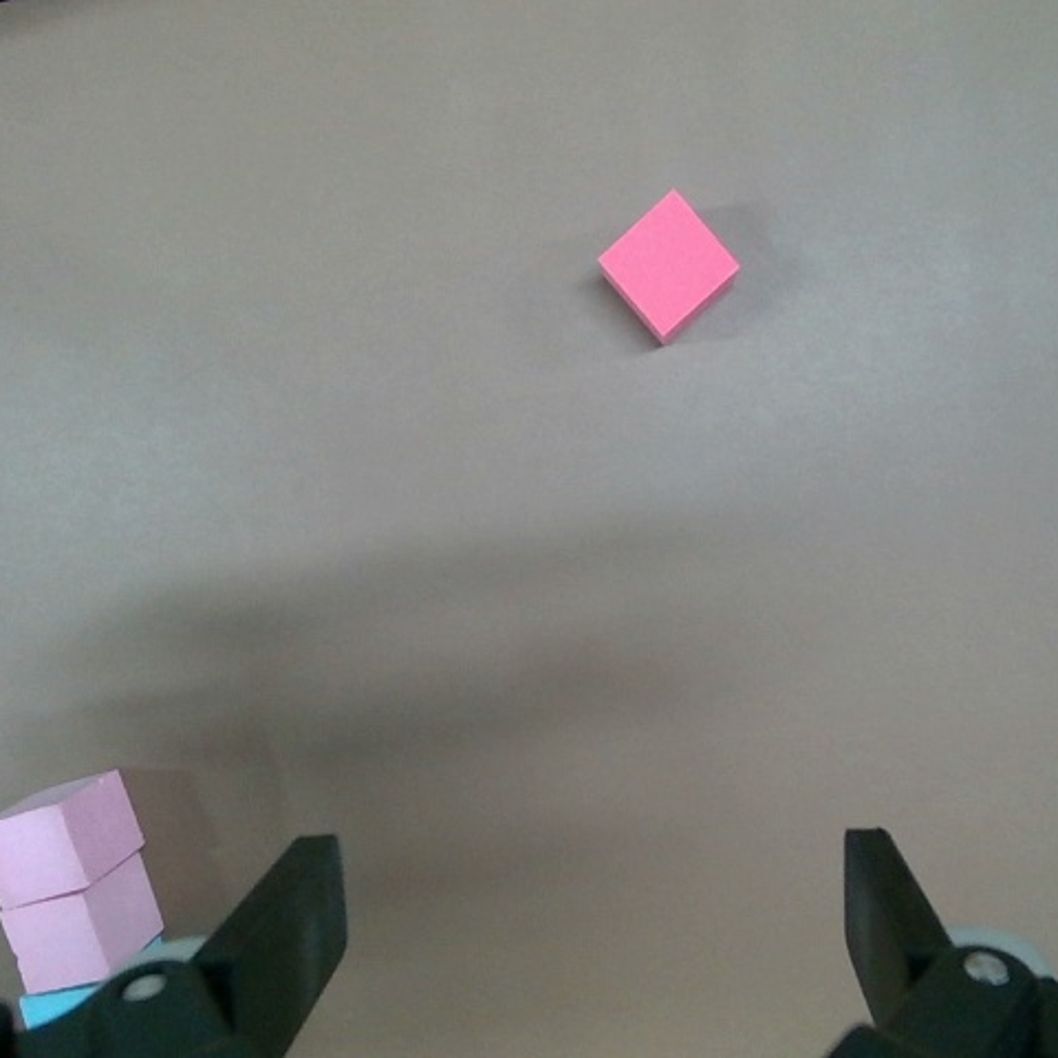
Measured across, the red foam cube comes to 6.2 centimeters.
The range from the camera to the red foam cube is 48.7 centimeters.
